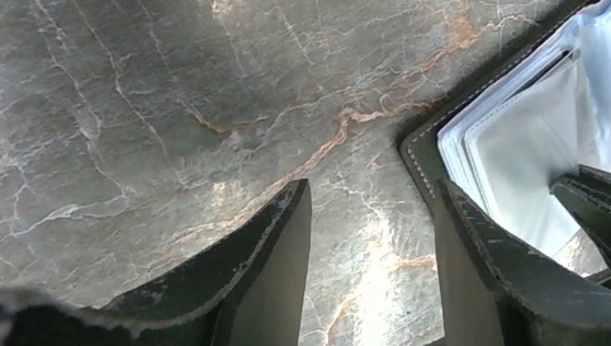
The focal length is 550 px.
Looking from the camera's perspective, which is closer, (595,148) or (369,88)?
(369,88)

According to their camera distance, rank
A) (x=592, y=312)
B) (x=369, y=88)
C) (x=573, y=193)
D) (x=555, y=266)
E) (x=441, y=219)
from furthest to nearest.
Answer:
1. (x=573, y=193)
2. (x=369, y=88)
3. (x=441, y=219)
4. (x=555, y=266)
5. (x=592, y=312)

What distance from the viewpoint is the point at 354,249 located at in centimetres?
19.0

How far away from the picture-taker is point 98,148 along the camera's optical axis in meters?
0.137

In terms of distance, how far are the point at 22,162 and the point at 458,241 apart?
0.318 feet

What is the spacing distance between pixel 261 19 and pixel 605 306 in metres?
0.104

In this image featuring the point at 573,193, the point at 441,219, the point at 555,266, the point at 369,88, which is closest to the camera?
the point at 555,266

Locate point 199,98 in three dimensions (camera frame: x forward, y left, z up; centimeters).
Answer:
(14.1, 2.6, 1.9)

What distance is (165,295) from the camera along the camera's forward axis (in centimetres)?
7.9

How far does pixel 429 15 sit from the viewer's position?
0.159m

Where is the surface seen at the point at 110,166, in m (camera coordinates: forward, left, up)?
(0.140, 0.046, 0.002)

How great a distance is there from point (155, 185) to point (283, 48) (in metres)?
0.048

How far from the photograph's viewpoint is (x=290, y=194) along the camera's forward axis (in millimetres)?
132

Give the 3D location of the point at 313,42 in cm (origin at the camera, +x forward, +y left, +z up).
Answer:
(14.7, -0.2, 3.5)

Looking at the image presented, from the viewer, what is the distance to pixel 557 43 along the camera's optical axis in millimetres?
181

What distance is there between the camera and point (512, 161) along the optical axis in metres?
0.190

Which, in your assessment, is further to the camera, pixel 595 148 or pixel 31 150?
pixel 595 148

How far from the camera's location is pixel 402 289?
211mm

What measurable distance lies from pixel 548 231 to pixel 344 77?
120mm

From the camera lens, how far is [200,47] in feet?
0.444

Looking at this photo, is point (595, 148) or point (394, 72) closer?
point (394, 72)

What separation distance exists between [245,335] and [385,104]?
0.105 meters

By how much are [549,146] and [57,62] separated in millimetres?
161
